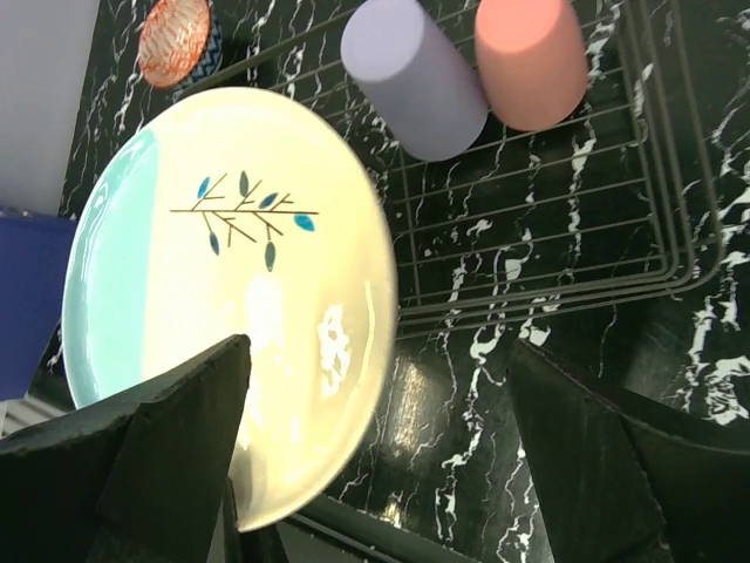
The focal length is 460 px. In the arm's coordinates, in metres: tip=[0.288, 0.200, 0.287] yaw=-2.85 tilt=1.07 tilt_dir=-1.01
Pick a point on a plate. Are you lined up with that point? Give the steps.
Plate: pixel (223, 293)
Spot straight below the gripper: (517, 348)
Offset right in the image ≈ -0.098 m
Offset up in the image ≈ 0.026 m
Image right, in the arm's axes = (cos(yaw), sin(yaw)) = (cos(-2.85), sin(-2.85)) = (-0.958, -0.287)
Image up, in the arm's axes = (-sin(yaw), cos(yaw)) = (0.287, -0.958)
Move = offset right × image right + offset up × image up = -0.098 × (-0.958, -0.287) + 0.026 × (0.287, -0.958) = (0.101, 0.003) m
Target = tip + move = (0.288, 0.200) + (0.101, 0.003) = (0.389, 0.203) m
Length of the move = √(0.101² + 0.003²) = 0.101 m
Lined up (within 0.02 m)? 0.101 ≥ 0.02, so no
